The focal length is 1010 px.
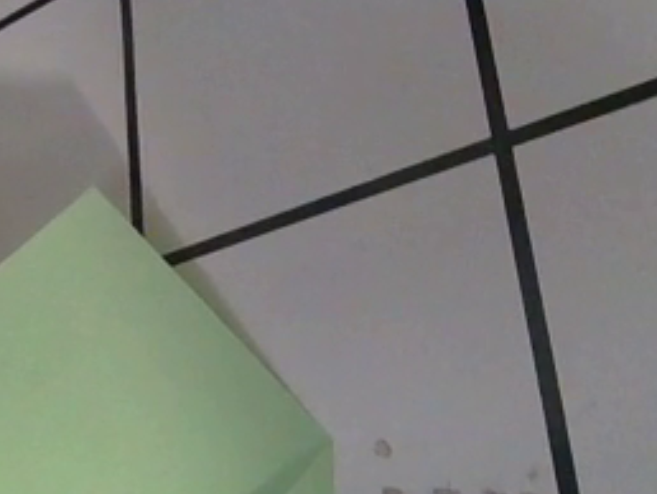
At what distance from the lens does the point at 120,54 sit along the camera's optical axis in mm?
287

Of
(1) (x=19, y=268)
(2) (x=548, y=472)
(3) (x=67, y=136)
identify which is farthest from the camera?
(3) (x=67, y=136)

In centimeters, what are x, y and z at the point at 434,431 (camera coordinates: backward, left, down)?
(-20.7, -2.1, 3.8)

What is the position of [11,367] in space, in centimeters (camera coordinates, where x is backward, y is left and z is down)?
(-25.0, 8.1, 3.1)

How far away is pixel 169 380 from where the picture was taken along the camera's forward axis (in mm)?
238

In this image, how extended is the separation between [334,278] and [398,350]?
0.95 inches

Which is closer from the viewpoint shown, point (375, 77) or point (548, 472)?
point (548, 472)

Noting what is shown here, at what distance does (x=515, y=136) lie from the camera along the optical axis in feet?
0.71

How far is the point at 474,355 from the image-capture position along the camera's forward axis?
0.681ft

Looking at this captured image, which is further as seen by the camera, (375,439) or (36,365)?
(36,365)

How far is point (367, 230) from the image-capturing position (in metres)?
0.23

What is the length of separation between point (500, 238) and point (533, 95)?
0.103 ft

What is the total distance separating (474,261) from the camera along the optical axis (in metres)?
0.21

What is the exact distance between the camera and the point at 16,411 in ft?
0.80

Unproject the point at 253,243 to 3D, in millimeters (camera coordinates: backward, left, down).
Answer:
(-244, 19, -1)

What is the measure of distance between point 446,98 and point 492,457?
0.263 ft

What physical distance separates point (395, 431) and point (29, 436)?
3.65 inches

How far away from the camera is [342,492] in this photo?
21.4 centimetres

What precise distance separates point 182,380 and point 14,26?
14.4 centimetres

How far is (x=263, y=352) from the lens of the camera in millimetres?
234

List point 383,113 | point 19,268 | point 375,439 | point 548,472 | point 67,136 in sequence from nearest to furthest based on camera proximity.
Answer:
point 548,472
point 375,439
point 383,113
point 19,268
point 67,136

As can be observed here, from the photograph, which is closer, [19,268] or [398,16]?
[398,16]
